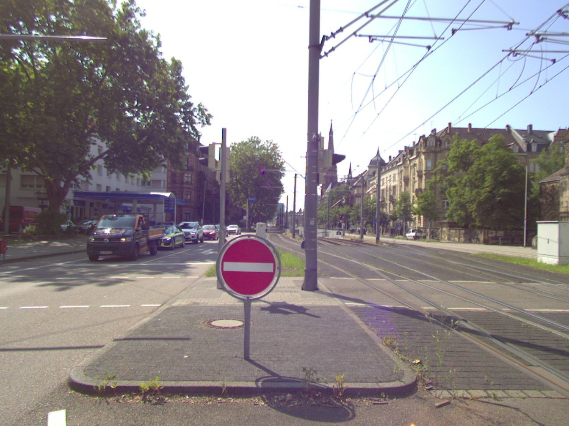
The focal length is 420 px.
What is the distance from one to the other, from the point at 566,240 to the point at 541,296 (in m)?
9.37

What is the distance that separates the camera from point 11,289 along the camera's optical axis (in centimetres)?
954

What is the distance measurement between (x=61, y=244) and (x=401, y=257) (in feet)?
70.2

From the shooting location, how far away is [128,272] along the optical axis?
43.9 feet

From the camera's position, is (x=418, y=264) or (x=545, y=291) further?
(x=418, y=264)

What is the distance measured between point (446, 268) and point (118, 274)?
38.1 ft

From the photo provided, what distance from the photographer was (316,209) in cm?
914

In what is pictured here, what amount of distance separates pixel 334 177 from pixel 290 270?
2289 centimetres

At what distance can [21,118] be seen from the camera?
26.9 meters

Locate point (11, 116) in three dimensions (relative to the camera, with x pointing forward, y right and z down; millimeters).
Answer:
(25722, -16717, -5767)

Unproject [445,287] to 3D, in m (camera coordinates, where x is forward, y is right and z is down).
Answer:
(10.59, 4.01, 1.82)

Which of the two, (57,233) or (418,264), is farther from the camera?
(57,233)

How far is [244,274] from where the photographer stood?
39.0ft

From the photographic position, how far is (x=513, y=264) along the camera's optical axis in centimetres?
1830

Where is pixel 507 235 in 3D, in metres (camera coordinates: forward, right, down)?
(47.08, 24.79, 2.38)

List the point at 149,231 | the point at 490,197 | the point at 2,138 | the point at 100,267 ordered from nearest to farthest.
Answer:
the point at 100,267, the point at 149,231, the point at 2,138, the point at 490,197

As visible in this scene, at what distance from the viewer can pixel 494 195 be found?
47.7 m

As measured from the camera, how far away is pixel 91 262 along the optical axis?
17139mm

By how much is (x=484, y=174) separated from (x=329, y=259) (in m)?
38.2

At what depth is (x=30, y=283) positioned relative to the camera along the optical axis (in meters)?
10.4

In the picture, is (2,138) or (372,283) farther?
(2,138)

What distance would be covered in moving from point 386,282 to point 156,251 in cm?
1286

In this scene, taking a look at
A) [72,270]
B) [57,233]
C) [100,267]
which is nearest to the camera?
[72,270]
